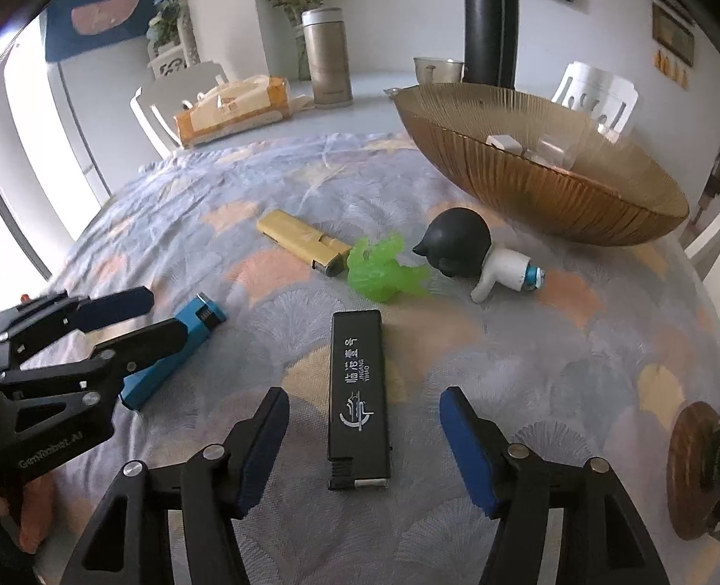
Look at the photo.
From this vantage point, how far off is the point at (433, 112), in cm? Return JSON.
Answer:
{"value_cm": 24.9}
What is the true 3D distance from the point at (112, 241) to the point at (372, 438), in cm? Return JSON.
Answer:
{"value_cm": 33.9}
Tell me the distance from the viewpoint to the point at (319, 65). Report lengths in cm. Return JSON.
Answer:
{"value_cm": 39.5}
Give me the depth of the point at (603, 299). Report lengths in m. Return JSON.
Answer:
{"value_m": 0.147}
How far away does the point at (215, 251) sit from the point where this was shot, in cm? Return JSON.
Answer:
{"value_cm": 20.3}
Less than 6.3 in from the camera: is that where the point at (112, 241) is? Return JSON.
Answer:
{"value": false}
